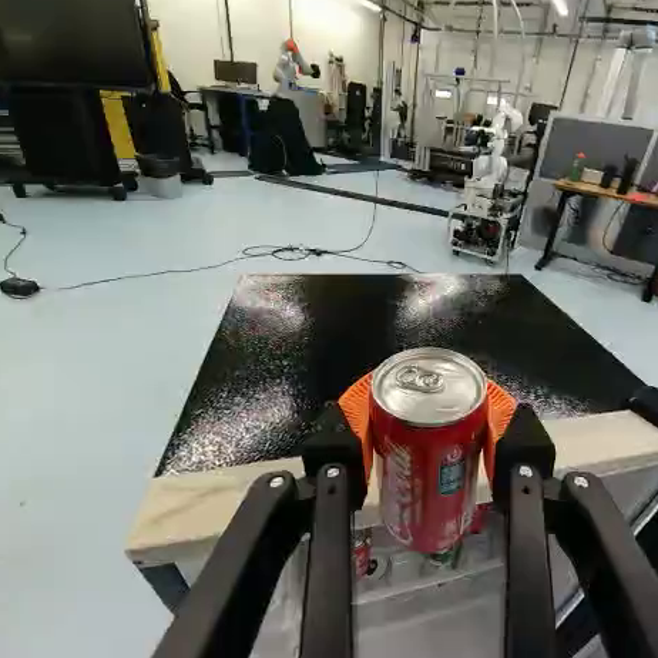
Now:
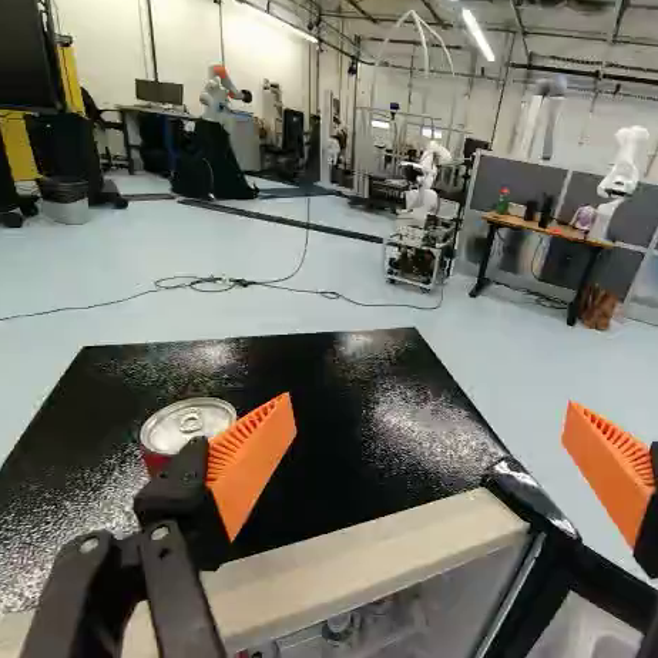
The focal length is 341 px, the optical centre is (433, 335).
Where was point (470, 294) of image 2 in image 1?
[536, 266]
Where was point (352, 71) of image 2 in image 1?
[414, 39]
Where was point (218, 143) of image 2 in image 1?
[290, 119]
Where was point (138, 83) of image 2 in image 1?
[217, 63]
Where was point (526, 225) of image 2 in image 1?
[603, 192]
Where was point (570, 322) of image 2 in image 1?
[646, 298]
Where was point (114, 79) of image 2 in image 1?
[195, 60]
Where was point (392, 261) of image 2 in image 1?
[456, 232]
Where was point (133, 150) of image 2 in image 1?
[213, 130]
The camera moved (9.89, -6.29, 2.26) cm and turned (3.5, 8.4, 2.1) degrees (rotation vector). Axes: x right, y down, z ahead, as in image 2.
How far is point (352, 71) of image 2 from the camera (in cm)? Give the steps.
Match in image 1: (414, 39)
Lens distortion: small
With the camera's turn undone = (414, 39) rotated by (-3.5, -8.4, -2.1) degrees = (355, 70)
Shift in x = 355 - 352 = 3 px, too small to triangulate
Estimated depth ~ 699.2 cm
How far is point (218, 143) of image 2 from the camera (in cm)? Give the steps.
Match in image 1: (290, 119)
Lens distortion: small
With the camera's turn undone = (290, 119) rotated by (-3.5, -8.4, -2.1) degrees = (226, 138)
Shift in x = 226 - 218 = 8 px, too small to triangulate
Estimated depth ~ 455.3 cm
